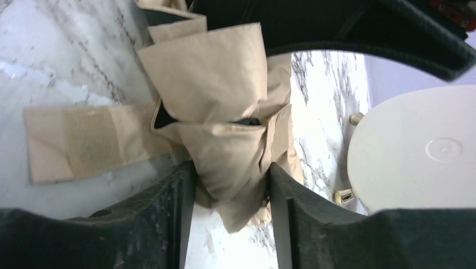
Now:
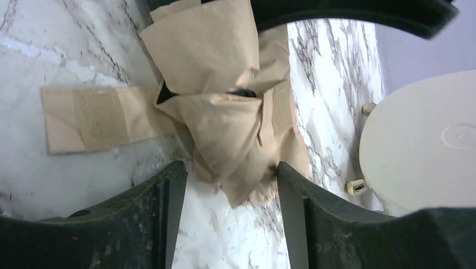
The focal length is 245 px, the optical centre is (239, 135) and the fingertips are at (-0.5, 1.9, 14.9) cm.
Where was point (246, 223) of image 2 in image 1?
[241, 243]
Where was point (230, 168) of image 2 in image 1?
[230, 194]
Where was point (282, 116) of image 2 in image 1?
[281, 140]
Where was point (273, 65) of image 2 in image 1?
[276, 89]
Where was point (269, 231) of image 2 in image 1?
[262, 247]
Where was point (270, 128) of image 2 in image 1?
[271, 153]
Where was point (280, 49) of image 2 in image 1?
[284, 71]
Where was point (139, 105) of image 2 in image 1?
[133, 124]
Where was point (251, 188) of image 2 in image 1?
[249, 215]
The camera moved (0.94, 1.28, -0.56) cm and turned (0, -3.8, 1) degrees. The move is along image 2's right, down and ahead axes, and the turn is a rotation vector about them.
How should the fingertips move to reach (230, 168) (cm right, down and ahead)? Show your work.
Same point in image 1: (230, 194)
Lens distortion: small
With the camera's turn undone = (230, 194) rotated by (0, 3.8, -1) degrees = (247, 194)
Shift in y = 194 - 168 = 26 px
Pixels from centre = 194 - 135 = 59 px
Depth = (focal length * move down - pixels from centre * move ahead) / shift = (245 * 1.28 - 59 * (-0.56)) / 26 = (313.6 - (-33.04)) / 26 = 346.64 / 26 = 13.3 cm
Right of the camera = (x - centre x) * depth / focal length = (230 - 239) * 13.3 / 245 = -0.5 cm
Down from the camera = (y - centre y) * depth / focal length = (168 - 135) * 13.3 / 245 = 1.8 cm
From the fingertips = (right, down, depth) - fingertips = (-0.5, 1.8, 13.3) - (-0.5, 1.9, 14.9) = (0.0, -0.1, -1.6) cm
Between the fingers? maybe
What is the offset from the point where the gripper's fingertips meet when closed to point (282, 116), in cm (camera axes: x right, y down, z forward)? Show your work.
Same point in image 1: (281, 140)
Lens distortion: small
With the camera's turn undone = (281, 140) rotated by (0, 3.8, -1) degrees = (298, 139)
Shift in y = 139 - 116 = 23 px
Pixels from centre = 139 - 135 = 4 px
Depth = (focal length * move down - pixels from centre * move ahead) / shift = (245 * 1.28 - 4 * (-0.56)) / 23 = (313.6 - (-2.24)) / 23 = 315.84 / 23 = 13.7 cm
Right of the camera = (x - centre x) * depth / focal length = (282 - 239) * 13.7 / 245 = 2.4 cm
Down from the camera = (y - centre y) * depth / focal length = (116 - 135) * 13.7 / 245 = -1.1 cm
From the fingertips = (right, down, depth) - fingertips = (2.4, -1.1, 13.7) - (-0.5, 1.9, 14.9) = (2.9, -3.0, -1.2) cm
Between the fingers? no
